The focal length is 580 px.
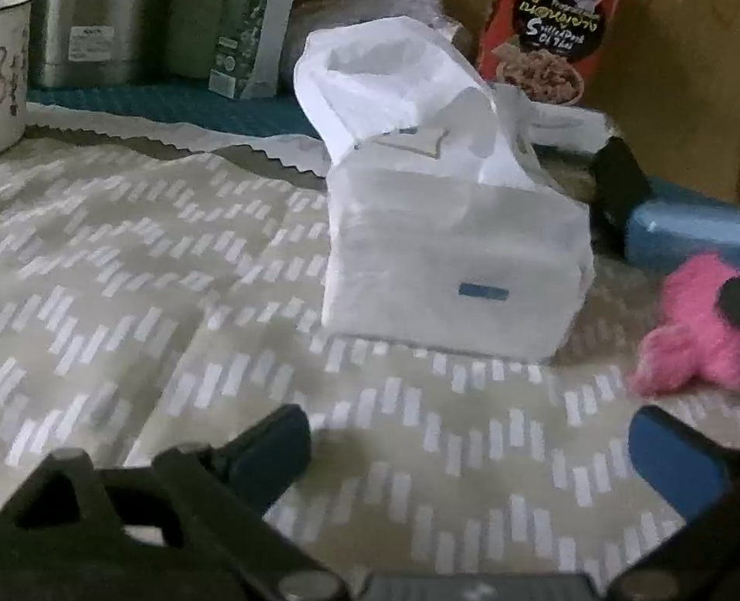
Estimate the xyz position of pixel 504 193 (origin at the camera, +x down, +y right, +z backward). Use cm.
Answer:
(-3.2, 3.9, -16.6)

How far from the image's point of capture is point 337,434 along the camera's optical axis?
0.510 ft

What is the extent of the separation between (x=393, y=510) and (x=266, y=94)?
362mm

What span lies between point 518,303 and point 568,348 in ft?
0.127

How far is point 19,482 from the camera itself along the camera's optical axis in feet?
0.391

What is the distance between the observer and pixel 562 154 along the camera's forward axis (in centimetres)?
33.5

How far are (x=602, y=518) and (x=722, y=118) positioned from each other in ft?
1.595

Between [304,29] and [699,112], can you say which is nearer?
[304,29]

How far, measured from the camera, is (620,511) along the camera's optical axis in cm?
14.4

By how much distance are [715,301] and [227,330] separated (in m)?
0.172

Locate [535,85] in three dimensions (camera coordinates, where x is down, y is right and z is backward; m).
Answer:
(-0.158, 0.116, -0.386)

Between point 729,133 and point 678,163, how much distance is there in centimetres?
6.4

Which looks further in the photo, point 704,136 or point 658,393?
point 704,136

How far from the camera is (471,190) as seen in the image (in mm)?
165

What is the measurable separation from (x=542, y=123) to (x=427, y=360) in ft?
0.664

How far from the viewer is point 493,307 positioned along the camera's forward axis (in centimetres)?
18.4

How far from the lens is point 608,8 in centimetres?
34.9

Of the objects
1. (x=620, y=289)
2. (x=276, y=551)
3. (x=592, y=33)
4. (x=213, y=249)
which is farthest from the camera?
(x=592, y=33)

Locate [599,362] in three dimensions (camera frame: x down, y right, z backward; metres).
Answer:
(0.024, 0.085, -0.202)

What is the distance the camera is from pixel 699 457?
10.1 centimetres

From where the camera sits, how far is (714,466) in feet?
0.309

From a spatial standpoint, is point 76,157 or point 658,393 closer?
point 658,393

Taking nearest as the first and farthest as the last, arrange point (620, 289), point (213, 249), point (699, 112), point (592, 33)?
point (213, 249)
point (620, 289)
point (592, 33)
point (699, 112)
